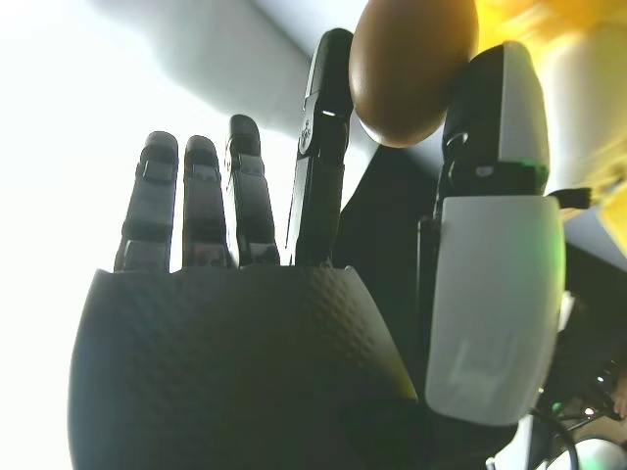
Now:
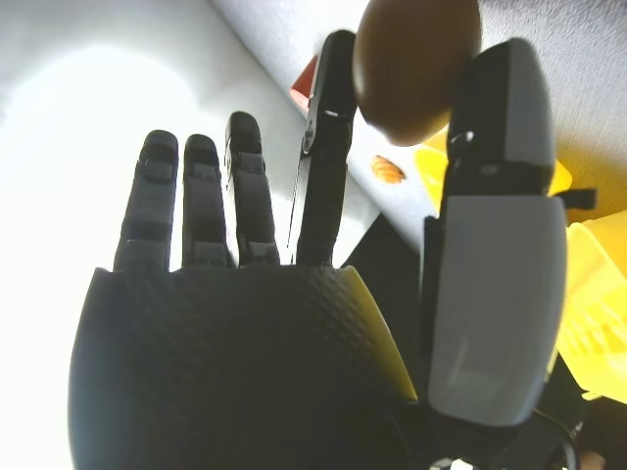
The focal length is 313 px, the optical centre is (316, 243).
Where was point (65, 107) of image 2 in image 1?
out of view
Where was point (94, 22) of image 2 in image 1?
out of view
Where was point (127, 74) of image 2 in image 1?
out of view
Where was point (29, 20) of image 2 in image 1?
out of view
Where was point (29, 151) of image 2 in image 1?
out of view
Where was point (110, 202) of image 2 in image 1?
[29, 164]
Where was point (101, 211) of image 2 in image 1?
[22, 177]
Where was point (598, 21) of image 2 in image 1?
out of view
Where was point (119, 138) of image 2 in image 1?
[7, 74]
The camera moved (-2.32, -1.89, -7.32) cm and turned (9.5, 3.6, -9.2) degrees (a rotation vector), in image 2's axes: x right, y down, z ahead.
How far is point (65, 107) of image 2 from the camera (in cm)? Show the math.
In image 1: out of view, so can't triangulate
Depth ≈ 24.4 cm
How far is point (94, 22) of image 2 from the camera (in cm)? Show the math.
In image 1: out of view, so can't triangulate
Depth ≈ 23.0 cm
